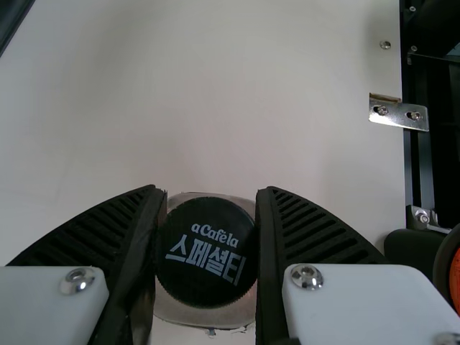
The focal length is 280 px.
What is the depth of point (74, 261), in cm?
7.9
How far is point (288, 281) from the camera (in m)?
0.067
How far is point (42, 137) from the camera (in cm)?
28.8
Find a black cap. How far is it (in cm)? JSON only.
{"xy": [206, 244], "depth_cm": 10.0}
